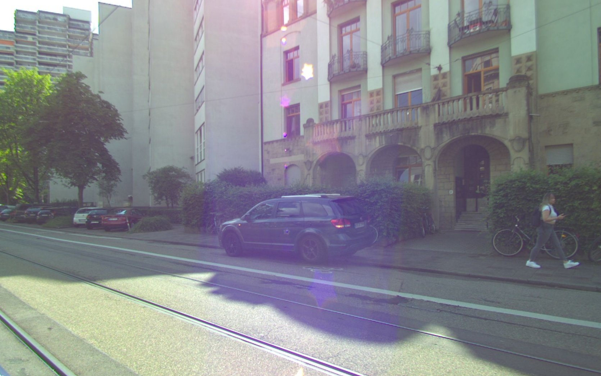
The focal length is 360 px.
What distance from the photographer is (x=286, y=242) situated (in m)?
9.11

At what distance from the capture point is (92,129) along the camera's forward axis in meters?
26.6

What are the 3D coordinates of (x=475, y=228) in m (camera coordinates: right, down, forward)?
(7.11, 1.59, 14.98)

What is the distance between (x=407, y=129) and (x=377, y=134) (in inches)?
54.9

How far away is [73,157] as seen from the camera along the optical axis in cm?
2660

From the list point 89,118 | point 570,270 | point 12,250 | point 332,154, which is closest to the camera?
point 570,270

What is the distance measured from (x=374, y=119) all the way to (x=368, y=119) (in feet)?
4.67

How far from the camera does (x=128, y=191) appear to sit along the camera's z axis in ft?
143

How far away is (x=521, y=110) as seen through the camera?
12823mm

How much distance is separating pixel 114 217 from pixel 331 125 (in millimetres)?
13938

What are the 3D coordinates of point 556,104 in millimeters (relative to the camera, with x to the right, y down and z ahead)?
(9504, -3008, 13901)

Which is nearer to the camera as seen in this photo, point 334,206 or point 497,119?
point 334,206

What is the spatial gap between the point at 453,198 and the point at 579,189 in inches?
278

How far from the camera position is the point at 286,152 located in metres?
22.2

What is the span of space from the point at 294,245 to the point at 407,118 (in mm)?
9032

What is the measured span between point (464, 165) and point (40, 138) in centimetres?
3120

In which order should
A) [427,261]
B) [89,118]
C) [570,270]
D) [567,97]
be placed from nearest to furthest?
1. [570,270]
2. [427,261]
3. [567,97]
4. [89,118]

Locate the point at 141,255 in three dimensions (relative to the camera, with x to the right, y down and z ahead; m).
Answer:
(-4.91, 2.03, 10.82)

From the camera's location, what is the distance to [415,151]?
1668 cm

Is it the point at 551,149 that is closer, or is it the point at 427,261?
the point at 427,261

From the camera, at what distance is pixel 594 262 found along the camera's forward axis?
818 cm

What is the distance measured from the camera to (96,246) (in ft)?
44.9

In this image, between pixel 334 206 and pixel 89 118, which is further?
pixel 89 118
